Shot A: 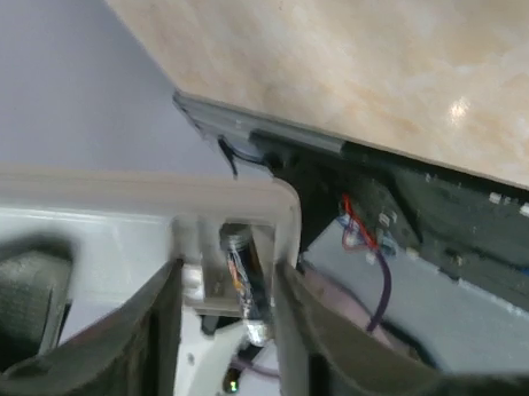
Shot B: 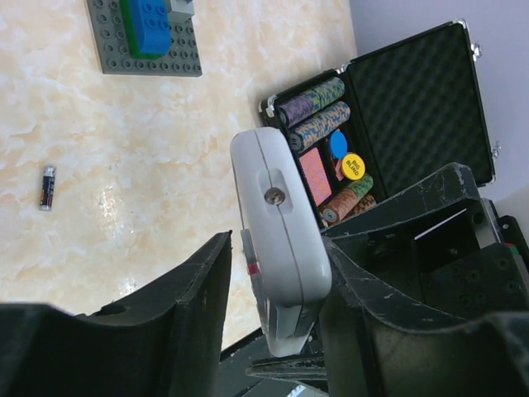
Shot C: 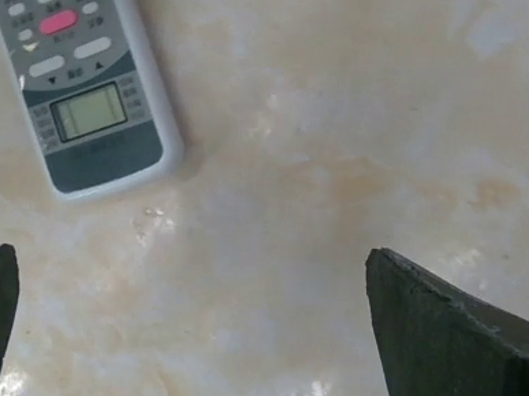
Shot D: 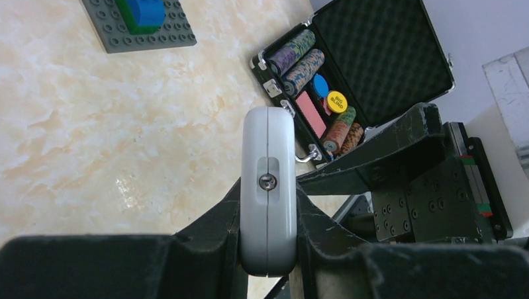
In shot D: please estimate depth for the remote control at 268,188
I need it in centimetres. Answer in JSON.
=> {"estimate_cm": 8.4}
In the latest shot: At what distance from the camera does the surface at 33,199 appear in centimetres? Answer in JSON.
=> {"estimate_cm": 24.7}
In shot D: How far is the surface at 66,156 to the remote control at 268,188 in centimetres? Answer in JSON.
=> {"estimate_cm": 26.6}
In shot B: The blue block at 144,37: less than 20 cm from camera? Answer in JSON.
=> {"estimate": false}
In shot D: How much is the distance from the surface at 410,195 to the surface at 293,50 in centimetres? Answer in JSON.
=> {"estimate_cm": 40.5}
